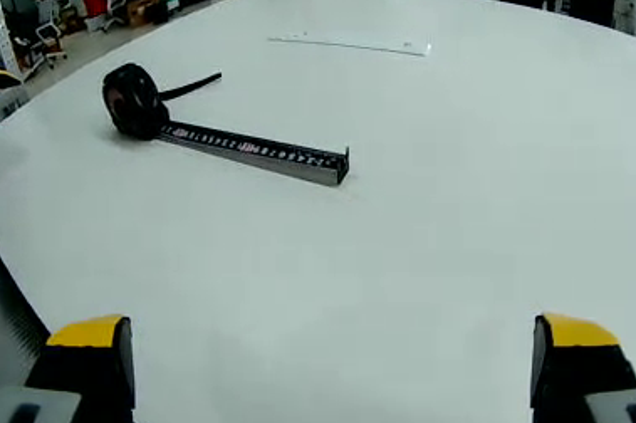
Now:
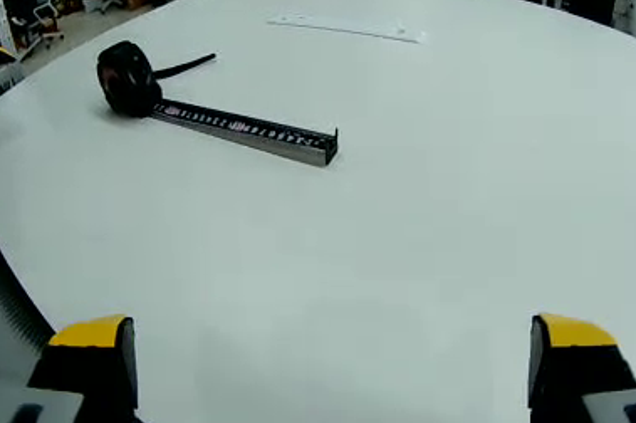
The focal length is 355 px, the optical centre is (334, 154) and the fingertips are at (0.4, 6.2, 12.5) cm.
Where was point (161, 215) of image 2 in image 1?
[172, 238]
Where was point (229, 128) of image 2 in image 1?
[238, 149]
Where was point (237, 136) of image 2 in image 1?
[247, 157]
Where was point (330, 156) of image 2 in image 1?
[342, 175]
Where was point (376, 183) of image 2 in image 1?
[388, 200]
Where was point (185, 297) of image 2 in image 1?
[195, 315]
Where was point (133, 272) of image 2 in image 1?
[142, 292]
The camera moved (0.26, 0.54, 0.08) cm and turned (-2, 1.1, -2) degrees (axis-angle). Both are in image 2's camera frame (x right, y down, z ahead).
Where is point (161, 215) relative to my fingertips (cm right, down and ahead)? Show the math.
Same point in image 1: (172, 238)
Lens distortion: too large to triangulate
Depth: about 26.6 cm
Right of the camera: about -14.3 cm
Down from the camera: about 5.1 cm
From the fingertips = (right, down, depth) - fingertips = (-14.3, 5.1, 26.6) - (0.4, 6.2, 12.5) = (-14.7, -1.1, 14.1) cm
Between the fingers? no
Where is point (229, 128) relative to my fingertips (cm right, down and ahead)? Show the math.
Same point in image 1: (238, 149)
Lens distortion: small
With the camera's turn undone = (238, 149) rotated by (2, -1.1, 2) degrees = (231, 133)
Shift in y = 133 - 128 = 5 px, too small to triangulate
Depth: about 34.4 cm
Right of the camera: about -10.6 cm
Down from the camera: about -2.6 cm
From the fingertips = (right, down, depth) - fingertips = (-10.6, -2.6, 34.4) - (0.4, 6.2, 12.5) = (-11.0, -8.8, 21.9) cm
Between the fingers? no
